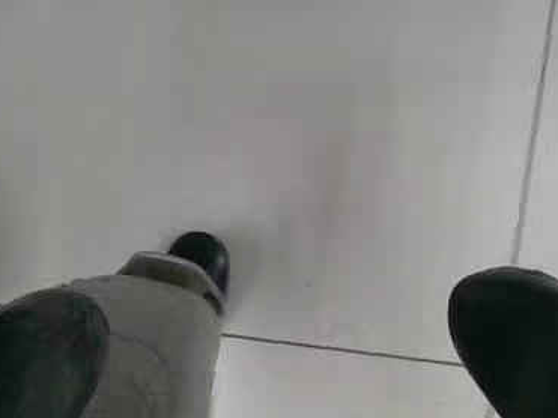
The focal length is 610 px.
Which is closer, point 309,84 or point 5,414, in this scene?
point 5,414

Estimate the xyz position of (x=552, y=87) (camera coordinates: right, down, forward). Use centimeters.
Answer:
(26.7, -11.8, 62.4)

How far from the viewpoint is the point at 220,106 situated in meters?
0.61

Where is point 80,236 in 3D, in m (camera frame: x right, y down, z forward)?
(-0.200, 0.028, 0.598)

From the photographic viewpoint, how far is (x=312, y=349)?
615 mm

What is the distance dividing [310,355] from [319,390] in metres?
0.04

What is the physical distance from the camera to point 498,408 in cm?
9.6

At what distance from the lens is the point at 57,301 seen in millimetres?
87

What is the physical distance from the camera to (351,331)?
61.0cm

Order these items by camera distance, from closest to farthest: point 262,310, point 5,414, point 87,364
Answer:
point 5,414 < point 87,364 < point 262,310

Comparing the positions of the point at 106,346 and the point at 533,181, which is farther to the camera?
the point at 533,181

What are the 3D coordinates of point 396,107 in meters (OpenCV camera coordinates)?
(0.114, -0.099, 0.616)

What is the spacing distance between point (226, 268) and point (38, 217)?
0.20 metres

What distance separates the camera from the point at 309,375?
61.5 centimetres

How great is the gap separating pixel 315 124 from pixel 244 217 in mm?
116

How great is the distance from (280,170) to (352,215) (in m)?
0.08

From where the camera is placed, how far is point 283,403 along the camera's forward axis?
0.61 metres

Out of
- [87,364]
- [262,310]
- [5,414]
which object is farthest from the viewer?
[262,310]

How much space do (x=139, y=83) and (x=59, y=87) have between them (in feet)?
0.27

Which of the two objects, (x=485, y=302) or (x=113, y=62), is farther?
(x=113, y=62)

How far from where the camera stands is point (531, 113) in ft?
2.04

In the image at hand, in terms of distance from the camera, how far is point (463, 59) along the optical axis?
2.033 feet

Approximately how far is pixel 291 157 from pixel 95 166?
0.643 ft
